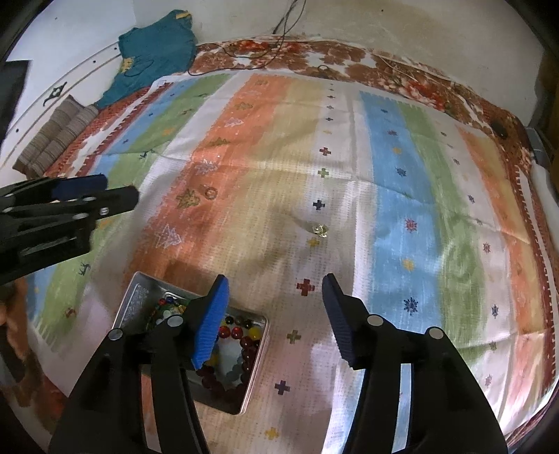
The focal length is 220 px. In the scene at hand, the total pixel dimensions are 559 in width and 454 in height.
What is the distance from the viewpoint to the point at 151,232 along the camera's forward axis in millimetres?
268

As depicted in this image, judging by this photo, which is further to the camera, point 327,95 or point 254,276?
point 327,95

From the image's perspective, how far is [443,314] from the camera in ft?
0.68

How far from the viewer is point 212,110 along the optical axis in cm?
42.3

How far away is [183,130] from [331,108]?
0.33m

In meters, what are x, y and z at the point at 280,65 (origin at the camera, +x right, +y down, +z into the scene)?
(0.006, -0.550, 0.571)

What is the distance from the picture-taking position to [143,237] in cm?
26.2

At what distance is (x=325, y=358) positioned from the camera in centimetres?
18.1

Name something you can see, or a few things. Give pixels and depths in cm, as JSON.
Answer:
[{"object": "square silver metal tin", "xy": [140, 297], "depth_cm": 18.3}]

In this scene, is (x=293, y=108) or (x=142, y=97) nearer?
(x=293, y=108)

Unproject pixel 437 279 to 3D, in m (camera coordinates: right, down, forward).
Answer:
(0.221, 0.071, 0.233)

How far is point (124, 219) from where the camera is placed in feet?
0.92

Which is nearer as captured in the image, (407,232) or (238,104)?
(407,232)

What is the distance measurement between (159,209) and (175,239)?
0.209 feet

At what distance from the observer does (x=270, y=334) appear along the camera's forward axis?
20.9 cm

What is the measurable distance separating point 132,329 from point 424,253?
0.38 metres

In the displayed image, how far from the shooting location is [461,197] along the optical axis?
305 mm

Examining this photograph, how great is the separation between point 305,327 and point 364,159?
0.929ft
